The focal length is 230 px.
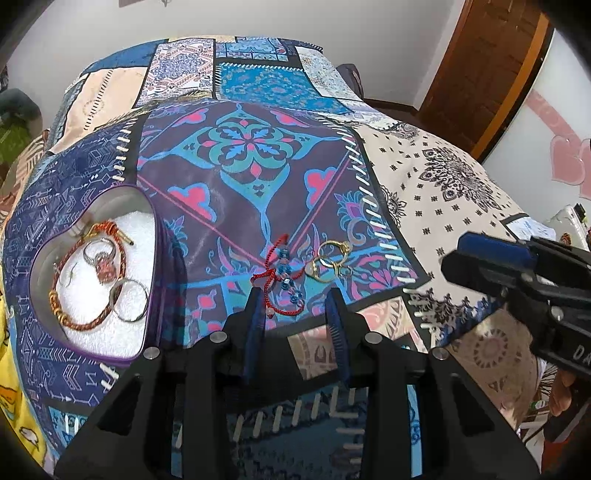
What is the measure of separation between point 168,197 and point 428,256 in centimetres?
19.6

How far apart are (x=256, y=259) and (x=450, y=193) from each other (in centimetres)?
17.6

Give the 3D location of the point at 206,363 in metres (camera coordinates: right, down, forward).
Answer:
(-0.029, 0.041, 0.062)

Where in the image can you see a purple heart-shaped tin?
(44,255)

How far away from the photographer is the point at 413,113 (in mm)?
1706

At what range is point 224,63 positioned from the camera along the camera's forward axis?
0.394 meters

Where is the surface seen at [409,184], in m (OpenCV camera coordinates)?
(0.109, -0.051, 0.195)

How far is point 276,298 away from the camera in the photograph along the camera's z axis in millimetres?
127

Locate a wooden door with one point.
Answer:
[491, 58]

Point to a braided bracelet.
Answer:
(79, 322)

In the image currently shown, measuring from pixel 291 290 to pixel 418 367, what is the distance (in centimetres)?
8.5

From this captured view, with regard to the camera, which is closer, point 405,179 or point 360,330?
point 360,330

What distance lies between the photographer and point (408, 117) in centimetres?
165.2

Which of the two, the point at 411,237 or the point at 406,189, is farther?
the point at 406,189

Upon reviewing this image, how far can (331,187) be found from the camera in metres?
0.169

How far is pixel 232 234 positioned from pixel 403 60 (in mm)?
1983

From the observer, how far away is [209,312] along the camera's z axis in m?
0.111

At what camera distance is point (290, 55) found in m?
0.471

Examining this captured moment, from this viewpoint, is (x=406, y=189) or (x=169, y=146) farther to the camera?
(x=406, y=189)

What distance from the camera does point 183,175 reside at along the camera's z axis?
0.462 ft

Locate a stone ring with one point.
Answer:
(102, 266)

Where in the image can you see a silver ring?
[129,300]
